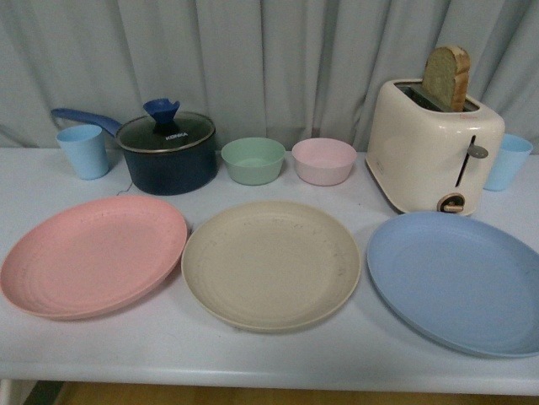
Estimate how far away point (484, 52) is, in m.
0.551
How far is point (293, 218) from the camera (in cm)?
51.0
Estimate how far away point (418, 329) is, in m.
0.345
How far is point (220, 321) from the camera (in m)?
0.362
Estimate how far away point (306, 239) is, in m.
0.477
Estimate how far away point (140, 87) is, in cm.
60.1
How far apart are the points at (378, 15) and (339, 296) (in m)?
0.450
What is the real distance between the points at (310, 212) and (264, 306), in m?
0.165
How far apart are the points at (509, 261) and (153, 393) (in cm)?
107.2
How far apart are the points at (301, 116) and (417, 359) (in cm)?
45.1
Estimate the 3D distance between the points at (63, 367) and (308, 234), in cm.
33.0
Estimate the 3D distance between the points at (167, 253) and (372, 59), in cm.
47.1
